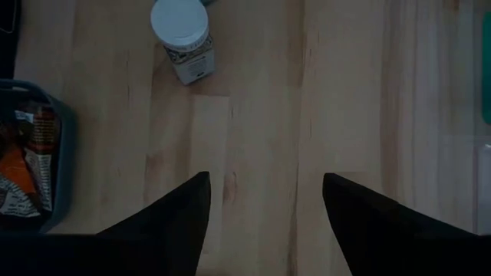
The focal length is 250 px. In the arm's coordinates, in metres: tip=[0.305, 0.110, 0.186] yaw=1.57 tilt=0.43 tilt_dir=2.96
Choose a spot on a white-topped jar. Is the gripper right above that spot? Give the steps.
White-topped jar: pixel (182, 34)
Where the gripper would land: (242, 164)
Offset right in the picture ≈ -0.055 m
Offset up in the picture ≈ 0.106 m
Picture right, in the arm's axes = (cos(yaw), sin(yaw)) = (cos(1.57), sin(1.57)) = (0.001, 1.000)
Picture up, in the arm's axes = (-sin(yaw), cos(yaw)) = (-1.000, 0.001)
Move = offset right × picture right + offset up × picture up = -0.055 × (0.001, 1.000) + 0.106 × (-1.000, 0.001) = (-0.106, -0.055) m
Target = tip + move = (0.305, 0.110) + (-0.106, -0.055) = (0.199, 0.055) m
Distance to move = √((-0.106)² + (-0.055)²) = 0.119 m
Lined up (within 0.02 m)? 0.119 ≥ 0.02, so no
